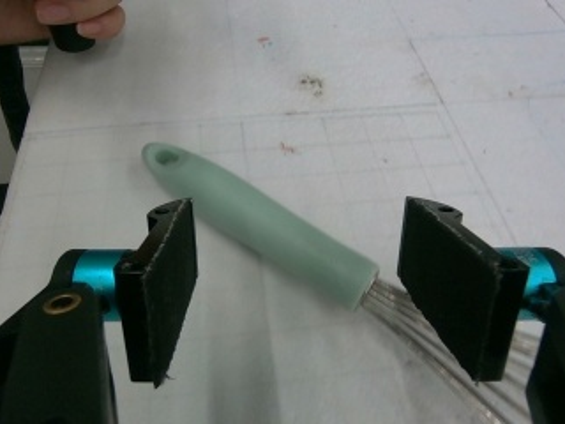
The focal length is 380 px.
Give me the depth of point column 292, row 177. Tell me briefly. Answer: It's about 202 millimetres away.
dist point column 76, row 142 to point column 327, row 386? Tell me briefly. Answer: About 177 millimetres, straight-line.
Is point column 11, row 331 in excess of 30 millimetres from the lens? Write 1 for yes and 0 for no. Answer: 1
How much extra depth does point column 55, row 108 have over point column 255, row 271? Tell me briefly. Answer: About 45 millimetres.
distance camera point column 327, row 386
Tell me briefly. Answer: That's 149 millimetres.
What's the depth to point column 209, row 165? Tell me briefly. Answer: Roughly 184 millimetres from the viewpoint.
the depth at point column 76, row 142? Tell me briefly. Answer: Roughly 205 millimetres from the viewpoint.
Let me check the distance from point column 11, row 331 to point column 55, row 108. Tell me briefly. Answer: 195 millimetres or so.
